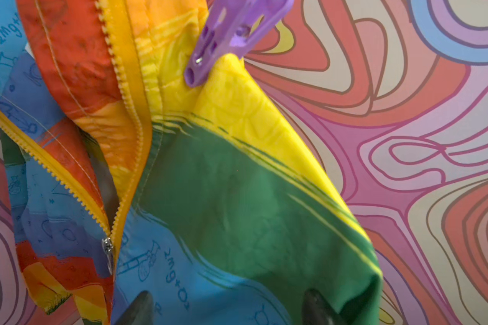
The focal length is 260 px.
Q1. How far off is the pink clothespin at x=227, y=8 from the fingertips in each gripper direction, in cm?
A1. left by 0.0 cm; up by 9.2 cm; forward by 3.8 cm

